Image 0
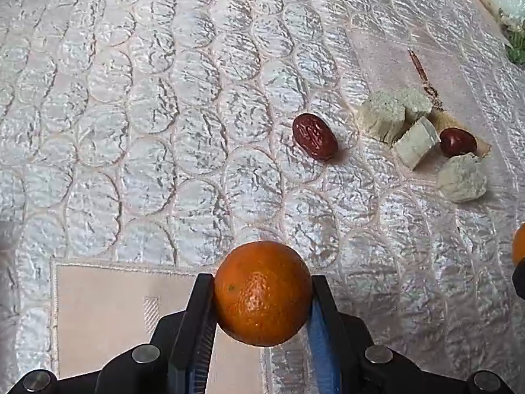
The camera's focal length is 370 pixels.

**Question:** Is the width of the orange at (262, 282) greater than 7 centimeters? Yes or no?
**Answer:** no

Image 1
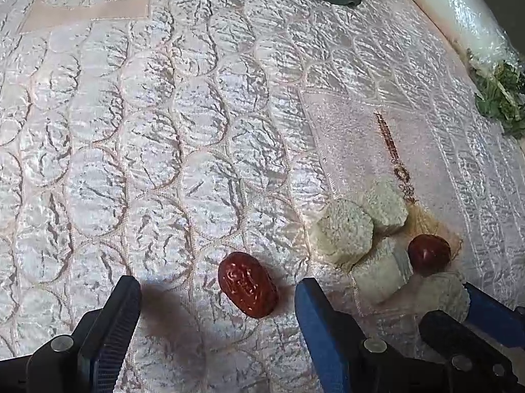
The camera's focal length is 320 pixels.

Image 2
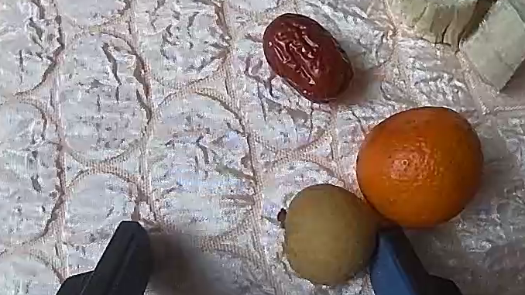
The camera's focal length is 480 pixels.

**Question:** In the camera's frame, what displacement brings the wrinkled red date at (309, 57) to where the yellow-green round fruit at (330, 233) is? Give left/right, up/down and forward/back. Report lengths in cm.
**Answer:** right 0.3 centimeters; down 4.3 centimeters; back 2.1 centimeters

